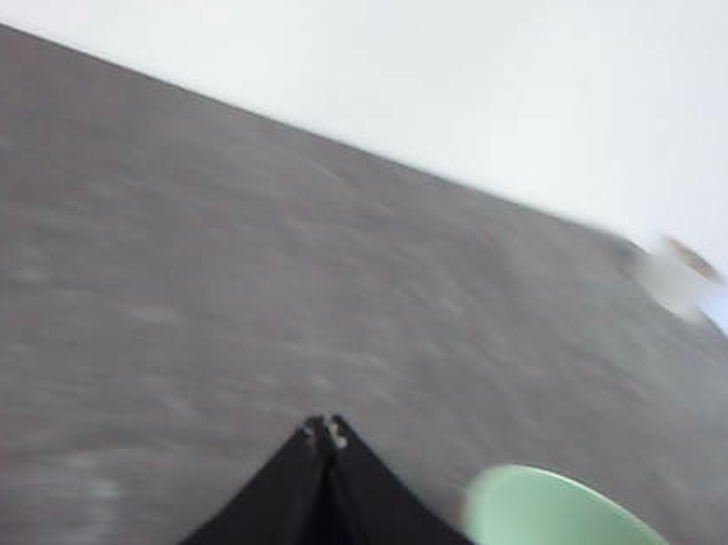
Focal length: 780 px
Query: From the hand camera, give the green bowl at 555,532's vertical offset from the gripper centerline. Reply in plain English.
Result: Viewed through the wrist-mounted camera, the green bowl at 555,532 is displaced vertically from the gripper's boresight by 18.5 cm down.
Query: In this wrist-cam shot, is the green bowl at 555,532 on the left or the right side of the fingers? Reply in plain English.
Result: From the hand's current position, the green bowl at 555,532 is to the right.
Query: Forward gap along the tool axis between gripper tips and the green bowl at 555,532? Reply in plain English.
Result: The gripper's remaining advance to be level with the green bowl at 555,532 is 21.3 cm.
